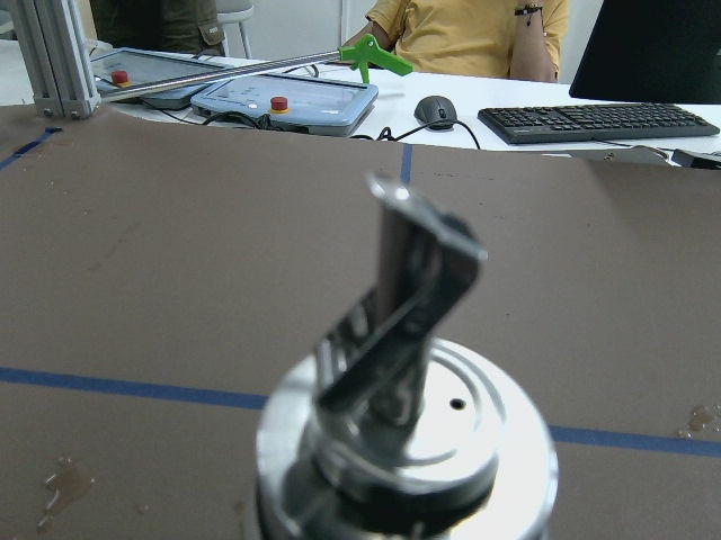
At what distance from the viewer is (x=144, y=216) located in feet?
1.49

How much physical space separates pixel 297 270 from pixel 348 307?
5.8cm

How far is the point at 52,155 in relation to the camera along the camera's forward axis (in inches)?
21.28

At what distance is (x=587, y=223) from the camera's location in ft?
1.61

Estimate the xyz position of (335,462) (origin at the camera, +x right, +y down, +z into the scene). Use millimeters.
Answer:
(-5, 34, 91)

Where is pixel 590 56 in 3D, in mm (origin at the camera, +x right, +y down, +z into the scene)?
(284, -263, 645)

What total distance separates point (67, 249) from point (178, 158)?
7.16 inches

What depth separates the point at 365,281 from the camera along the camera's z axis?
1.304 ft

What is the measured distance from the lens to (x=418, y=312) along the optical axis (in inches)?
3.32

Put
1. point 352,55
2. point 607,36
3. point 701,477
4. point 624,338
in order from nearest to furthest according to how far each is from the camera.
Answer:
point 701,477
point 624,338
point 607,36
point 352,55

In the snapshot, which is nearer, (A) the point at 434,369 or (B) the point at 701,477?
(A) the point at 434,369

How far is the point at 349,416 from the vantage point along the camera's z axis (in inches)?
3.78

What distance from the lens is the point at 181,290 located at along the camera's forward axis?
0.38m

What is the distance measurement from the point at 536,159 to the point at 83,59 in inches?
20.60

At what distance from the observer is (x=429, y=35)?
4.672 feet

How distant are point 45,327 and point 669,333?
16.71 inches

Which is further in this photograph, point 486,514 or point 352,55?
point 352,55

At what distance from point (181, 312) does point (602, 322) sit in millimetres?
297

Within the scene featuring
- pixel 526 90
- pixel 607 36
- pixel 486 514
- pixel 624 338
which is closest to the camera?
pixel 486 514

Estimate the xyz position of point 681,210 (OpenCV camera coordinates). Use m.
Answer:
(0.321, -0.058, 0.524)

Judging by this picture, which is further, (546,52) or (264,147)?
(546,52)

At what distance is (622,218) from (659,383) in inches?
8.67

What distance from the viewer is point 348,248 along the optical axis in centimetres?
43.3
